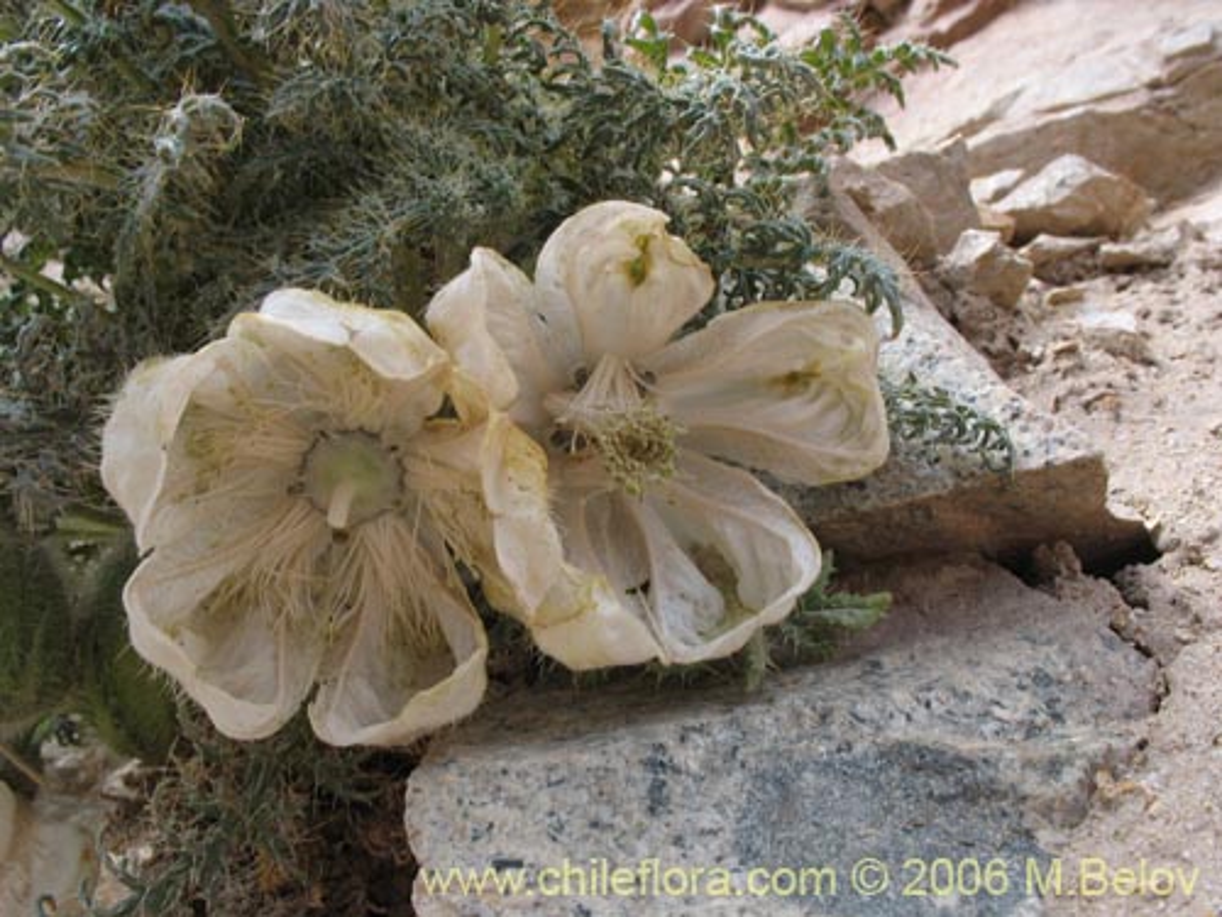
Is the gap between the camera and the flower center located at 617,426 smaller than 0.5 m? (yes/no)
yes

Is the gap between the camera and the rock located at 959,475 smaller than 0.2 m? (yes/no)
no

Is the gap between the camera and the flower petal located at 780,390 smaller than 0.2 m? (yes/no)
no

